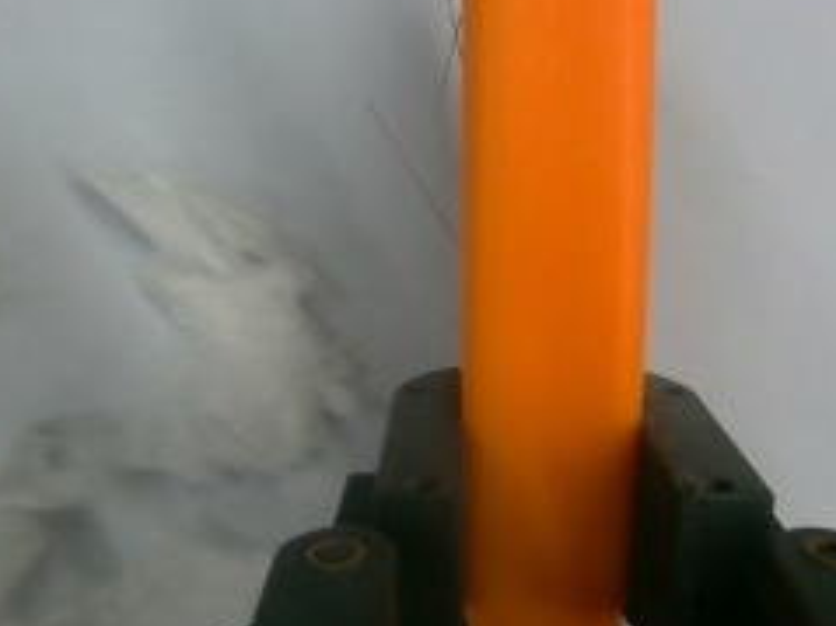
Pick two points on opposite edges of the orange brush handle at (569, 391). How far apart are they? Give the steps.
Physical span ~ 2.0 cm
Opposite edges: (466, 391), (638, 391)
Span in pixels = 638 - 466 = 172 px
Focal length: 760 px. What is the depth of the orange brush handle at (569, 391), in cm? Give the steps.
Distance = focal length * physical span / span in pixels = 760 * 2.0 / 172 = 8.8 cm
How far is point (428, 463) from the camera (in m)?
0.081
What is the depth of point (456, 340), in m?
0.166
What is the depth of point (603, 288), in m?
0.086
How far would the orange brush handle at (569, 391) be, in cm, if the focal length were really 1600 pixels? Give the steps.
Distance = focal length * physical span / span in pixels = 1600 * 2.0 / 172 = 18.6 cm
